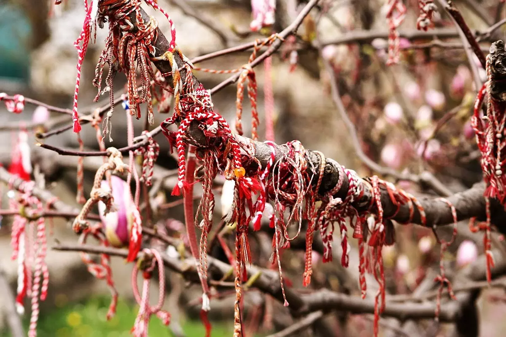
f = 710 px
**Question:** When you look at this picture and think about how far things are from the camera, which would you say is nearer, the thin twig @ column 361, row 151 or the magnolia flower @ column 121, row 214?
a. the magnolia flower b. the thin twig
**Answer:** a. the magnolia flower

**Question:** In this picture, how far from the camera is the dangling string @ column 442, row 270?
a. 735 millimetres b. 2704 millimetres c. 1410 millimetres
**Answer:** a. 735 millimetres

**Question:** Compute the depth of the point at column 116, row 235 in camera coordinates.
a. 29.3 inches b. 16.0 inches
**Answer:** a. 29.3 inches

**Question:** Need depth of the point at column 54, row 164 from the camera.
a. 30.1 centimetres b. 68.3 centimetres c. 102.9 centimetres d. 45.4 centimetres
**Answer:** c. 102.9 centimetres

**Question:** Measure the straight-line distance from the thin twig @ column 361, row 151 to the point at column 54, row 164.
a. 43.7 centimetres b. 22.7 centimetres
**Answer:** a. 43.7 centimetres

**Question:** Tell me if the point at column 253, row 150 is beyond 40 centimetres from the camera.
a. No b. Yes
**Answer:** b. Yes

